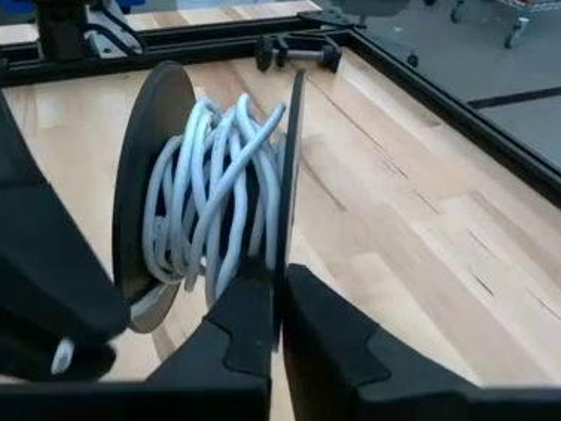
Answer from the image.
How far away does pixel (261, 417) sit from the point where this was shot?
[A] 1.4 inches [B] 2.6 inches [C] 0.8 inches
[A]
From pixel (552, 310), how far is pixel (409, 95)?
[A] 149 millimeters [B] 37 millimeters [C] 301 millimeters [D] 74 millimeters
[C]
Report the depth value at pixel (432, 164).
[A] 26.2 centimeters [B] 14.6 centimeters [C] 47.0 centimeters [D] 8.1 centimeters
[C]
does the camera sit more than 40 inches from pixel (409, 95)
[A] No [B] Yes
[A]
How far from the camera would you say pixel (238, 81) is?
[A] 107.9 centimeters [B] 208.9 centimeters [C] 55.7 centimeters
[C]
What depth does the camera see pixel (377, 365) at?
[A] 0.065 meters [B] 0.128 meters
[A]
